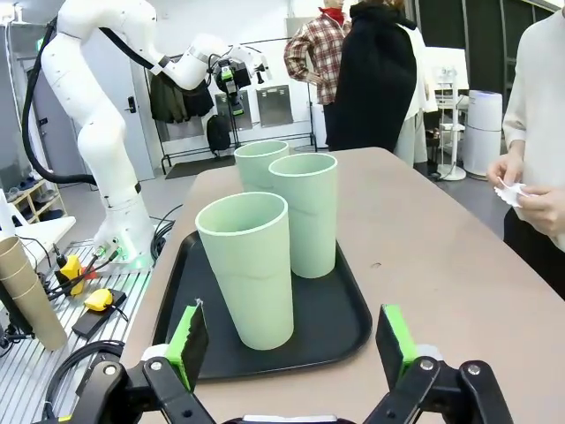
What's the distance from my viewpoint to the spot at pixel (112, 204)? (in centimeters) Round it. About 74 cm
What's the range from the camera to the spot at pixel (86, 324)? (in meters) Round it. About 0.58 m
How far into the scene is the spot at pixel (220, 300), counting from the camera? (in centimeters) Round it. About 42 cm
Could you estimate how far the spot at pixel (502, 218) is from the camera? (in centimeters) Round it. About 208 cm
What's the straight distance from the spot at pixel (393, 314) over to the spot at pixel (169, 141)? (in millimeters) About 4629 mm
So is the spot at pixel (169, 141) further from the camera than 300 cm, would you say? Yes
